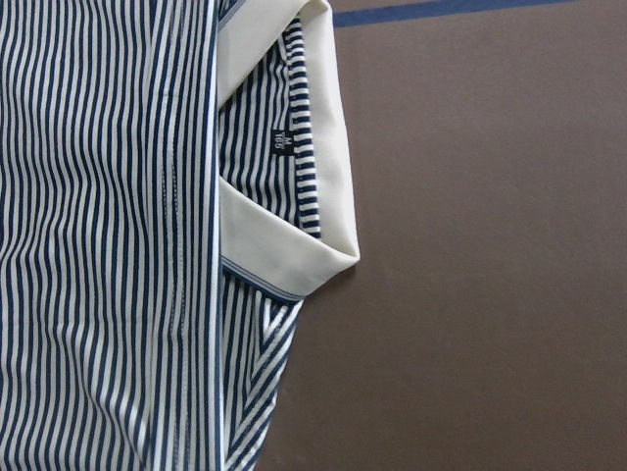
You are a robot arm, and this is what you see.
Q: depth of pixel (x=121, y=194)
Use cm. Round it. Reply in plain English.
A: The estimated depth of pixel (x=121, y=194) from the camera is 28 cm.
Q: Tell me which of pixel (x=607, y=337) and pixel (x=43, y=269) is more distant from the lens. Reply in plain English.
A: Of pixel (x=607, y=337) and pixel (x=43, y=269), the one farther from the camera is pixel (x=43, y=269).
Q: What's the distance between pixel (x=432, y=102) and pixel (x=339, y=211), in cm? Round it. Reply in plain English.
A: Straight-line distance, pixel (x=432, y=102) to pixel (x=339, y=211): 8 cm.
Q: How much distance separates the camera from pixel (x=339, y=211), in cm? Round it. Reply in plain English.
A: Measured from the camera, pixel (x=339, y=211) is 25 cm away.
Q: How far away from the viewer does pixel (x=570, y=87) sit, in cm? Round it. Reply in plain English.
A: In camera coordinates, pixel (x=570, y=87) has a depth of 25 cm.
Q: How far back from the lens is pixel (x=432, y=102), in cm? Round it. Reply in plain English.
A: From where the picture was taken, pixel (x=432, y=102) is about 26 cm away.
